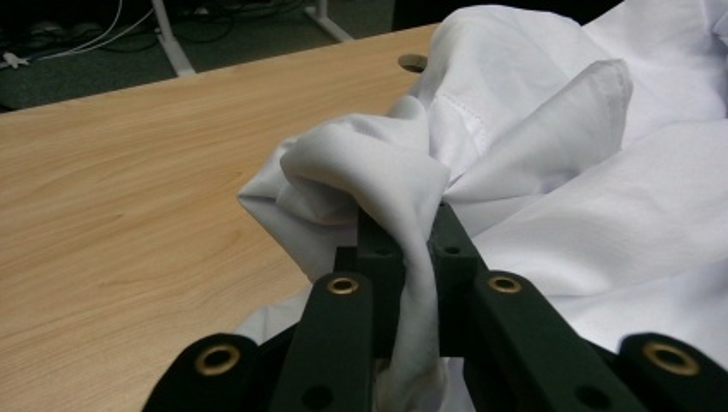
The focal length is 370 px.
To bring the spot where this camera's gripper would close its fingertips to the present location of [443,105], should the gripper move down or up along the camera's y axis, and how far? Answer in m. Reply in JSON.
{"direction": "up", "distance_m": 0.048}

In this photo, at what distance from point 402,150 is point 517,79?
0.344 ft

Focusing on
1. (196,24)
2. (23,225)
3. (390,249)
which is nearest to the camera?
(390,249)

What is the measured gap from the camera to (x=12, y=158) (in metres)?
0.317

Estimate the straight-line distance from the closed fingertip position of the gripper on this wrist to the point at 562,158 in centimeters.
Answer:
8.0

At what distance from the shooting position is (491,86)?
165 millimetres

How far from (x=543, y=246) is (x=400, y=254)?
0.260 feet

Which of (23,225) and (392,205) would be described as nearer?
(392,205)

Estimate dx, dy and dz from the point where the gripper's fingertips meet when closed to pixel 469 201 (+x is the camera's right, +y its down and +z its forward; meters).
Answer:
(0.028, -0.009, 0.020)

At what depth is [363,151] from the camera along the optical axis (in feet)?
0.296

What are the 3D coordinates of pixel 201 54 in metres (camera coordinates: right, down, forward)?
(-0.706, -0.661, 1.605)

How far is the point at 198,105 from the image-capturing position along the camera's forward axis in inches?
15.36

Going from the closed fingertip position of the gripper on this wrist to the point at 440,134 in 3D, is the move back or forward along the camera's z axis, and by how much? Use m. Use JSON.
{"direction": "forward", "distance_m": 0.027}

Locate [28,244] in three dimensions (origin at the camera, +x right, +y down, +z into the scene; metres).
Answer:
(-0.243, 0.027, 0.267)

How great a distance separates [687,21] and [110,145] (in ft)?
1.478

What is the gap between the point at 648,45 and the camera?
0.231m

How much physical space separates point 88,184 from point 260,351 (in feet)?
1.080

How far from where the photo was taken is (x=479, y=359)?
0.072 metres

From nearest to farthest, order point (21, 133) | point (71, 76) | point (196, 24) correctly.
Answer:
point (21, 133)
point (71, 76)
point (196, 24)

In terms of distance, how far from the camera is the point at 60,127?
347mm

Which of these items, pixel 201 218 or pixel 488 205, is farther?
pixel 201 218

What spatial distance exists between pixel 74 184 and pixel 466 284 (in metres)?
0.349

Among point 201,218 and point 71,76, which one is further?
point 71,76

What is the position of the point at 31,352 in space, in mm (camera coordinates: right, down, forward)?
(-200, 88, 222)

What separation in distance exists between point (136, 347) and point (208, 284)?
56 millimetres

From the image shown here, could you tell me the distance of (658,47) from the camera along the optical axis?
0.230 m

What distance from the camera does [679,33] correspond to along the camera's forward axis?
229 mm
